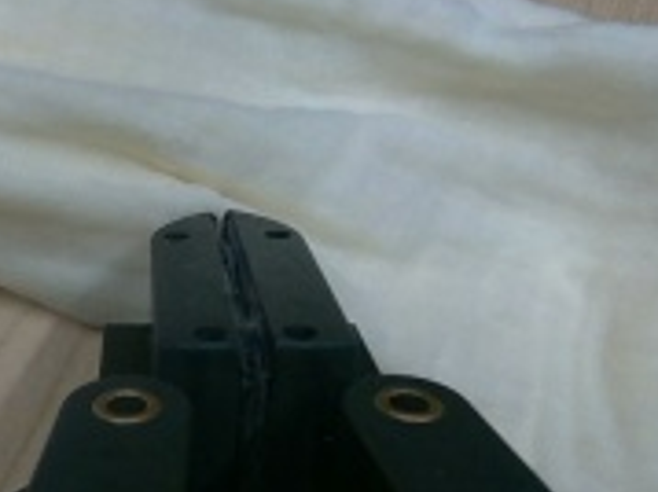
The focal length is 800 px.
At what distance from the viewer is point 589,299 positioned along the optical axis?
0.396ft

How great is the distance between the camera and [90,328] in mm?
95

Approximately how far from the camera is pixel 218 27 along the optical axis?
4.78 inches

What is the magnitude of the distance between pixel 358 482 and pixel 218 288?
0.090ft

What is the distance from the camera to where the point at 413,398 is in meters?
0.079

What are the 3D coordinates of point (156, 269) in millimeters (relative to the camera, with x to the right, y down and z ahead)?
(-20, 3, 90)

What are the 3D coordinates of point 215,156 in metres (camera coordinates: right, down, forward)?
(-0.016, -0.012, 0.108)

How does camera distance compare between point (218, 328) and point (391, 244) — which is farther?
point (391, 244)

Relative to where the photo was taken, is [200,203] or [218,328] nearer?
[218,328]

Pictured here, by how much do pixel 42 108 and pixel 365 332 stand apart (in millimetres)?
51

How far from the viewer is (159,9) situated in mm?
119

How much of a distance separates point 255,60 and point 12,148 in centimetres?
4.1

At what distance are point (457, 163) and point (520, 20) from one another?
0.099 ft

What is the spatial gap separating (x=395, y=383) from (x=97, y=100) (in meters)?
0.053

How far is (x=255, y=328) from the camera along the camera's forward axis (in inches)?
3.37

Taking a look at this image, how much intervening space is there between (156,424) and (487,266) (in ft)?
0.205

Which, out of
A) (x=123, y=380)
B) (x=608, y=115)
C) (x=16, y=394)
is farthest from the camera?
(x=608, y=115)

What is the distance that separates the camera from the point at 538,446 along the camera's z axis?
107mm

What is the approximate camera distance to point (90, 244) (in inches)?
3.79

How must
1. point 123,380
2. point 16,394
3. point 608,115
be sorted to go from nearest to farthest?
point 123,380 < point 16,394 < point 608,115

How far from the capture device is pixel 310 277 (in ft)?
0.303

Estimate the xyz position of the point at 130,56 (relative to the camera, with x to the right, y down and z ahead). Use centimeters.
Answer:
(-2.9, -2.7, 11.4)

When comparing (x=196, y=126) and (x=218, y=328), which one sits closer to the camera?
(x=218, y=328)
